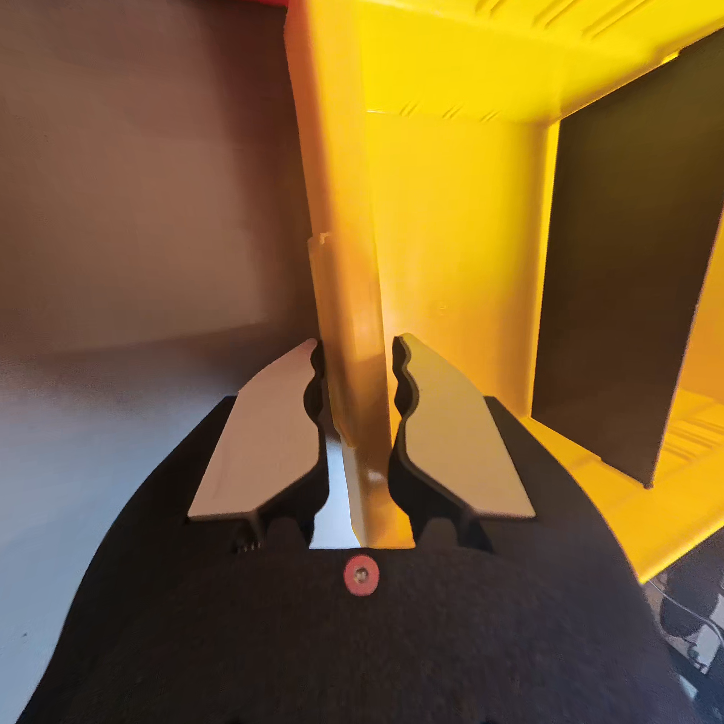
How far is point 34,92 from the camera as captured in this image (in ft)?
0.32

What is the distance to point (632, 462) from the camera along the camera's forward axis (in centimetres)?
16.2

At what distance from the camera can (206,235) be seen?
0.408 ft

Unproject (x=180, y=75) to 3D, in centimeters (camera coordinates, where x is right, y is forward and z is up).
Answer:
(-6.5, 10.9, 10.3)

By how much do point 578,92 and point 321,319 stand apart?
16.3 centimetres

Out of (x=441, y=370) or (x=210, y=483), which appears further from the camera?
(x=441, y=370)

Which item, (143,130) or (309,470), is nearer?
(309,470)

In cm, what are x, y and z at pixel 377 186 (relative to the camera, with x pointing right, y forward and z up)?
(0.7, 14.1, 8.2)

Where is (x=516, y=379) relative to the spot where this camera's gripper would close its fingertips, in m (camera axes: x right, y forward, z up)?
(0.106, 0.064, -0.020)

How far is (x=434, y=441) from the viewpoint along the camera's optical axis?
0.08m

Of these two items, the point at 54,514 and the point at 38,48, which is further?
the point at 54,514

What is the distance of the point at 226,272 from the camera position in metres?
0.13

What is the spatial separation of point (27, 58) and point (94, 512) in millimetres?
166

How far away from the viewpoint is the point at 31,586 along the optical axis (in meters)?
0.13

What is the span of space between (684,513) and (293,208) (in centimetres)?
23.5

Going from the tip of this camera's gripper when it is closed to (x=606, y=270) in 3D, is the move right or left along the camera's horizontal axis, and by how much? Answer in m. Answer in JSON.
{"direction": "right", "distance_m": 0.128}

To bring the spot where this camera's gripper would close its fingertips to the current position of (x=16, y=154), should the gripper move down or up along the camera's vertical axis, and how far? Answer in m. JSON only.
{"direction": "up", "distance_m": 0.059}

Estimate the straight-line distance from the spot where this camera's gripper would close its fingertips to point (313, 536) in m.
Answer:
0.12

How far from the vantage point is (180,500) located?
6.5 cm

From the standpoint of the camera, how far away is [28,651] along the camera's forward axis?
13.7 centimetres

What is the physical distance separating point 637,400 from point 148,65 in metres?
0.25

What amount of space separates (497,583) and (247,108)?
0.17 meters

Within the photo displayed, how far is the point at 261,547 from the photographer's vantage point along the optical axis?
6.6 centimetres

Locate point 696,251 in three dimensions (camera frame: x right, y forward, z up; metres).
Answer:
(0.140, 0.127, 0.046)

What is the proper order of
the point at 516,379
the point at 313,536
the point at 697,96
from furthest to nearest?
the point at 516,379
the point at 313,536
the point at 697,96

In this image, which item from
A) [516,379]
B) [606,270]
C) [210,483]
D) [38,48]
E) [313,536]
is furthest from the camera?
[516,379]

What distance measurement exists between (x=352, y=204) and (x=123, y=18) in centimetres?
10.0
